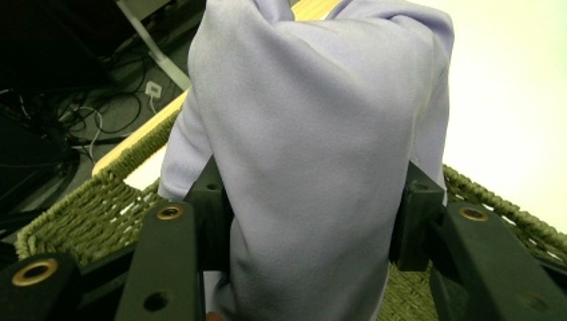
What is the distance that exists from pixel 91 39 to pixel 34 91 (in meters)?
0.409

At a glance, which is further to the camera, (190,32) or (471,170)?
(190,32)

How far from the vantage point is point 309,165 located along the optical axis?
0.070 meters

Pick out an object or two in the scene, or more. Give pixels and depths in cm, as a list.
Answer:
- cloth [308, 154]: 6.9 cm

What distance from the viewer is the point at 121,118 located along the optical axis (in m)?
1.480

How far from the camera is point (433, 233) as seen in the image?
2.89 inches

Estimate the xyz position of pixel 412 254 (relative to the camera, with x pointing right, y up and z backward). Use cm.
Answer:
(3.6, -2.6, -8.0)

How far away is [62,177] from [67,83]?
0.489 m

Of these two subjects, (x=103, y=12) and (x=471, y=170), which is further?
(x=103, y=12)

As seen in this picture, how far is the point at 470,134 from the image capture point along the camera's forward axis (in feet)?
1.015

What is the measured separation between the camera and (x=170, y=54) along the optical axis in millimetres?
1695

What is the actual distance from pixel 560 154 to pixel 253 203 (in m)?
0.343

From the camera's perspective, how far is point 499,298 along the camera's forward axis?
4.6 cm

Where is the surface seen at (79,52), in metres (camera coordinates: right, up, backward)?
(-0.927, 0.490, -1.306)

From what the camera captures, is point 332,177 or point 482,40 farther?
point 482,40

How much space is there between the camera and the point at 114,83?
4.736ft

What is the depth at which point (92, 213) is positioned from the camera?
10.32 inches

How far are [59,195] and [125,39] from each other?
1.001m
